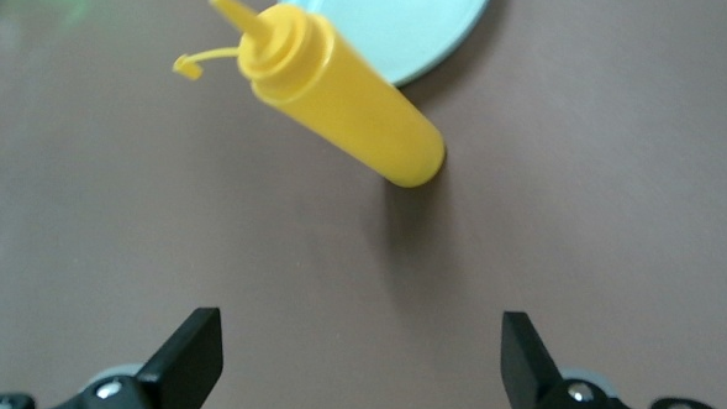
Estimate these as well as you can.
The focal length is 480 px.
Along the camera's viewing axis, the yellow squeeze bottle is 19.7 cm out.
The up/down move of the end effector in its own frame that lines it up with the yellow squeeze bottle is 9.2 cm up.
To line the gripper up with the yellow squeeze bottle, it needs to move 3.1 cm to the left.
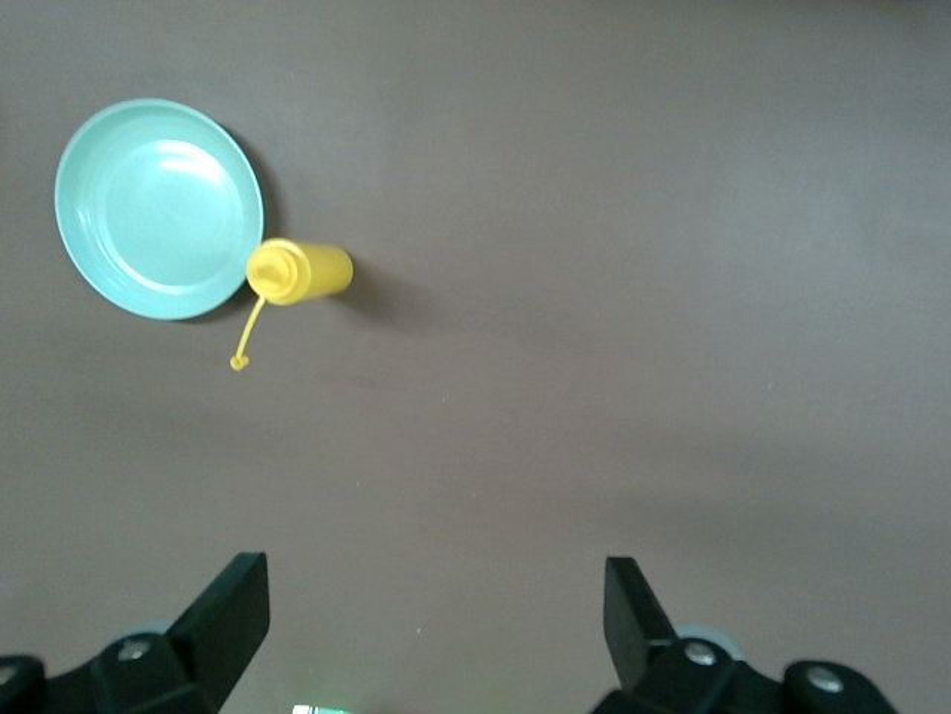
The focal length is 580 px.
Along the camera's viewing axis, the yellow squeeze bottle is 41.5 cm out.
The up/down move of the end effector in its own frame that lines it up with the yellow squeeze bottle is 9.4 cm up.
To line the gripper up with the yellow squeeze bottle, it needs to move 12.4 cm to the left.
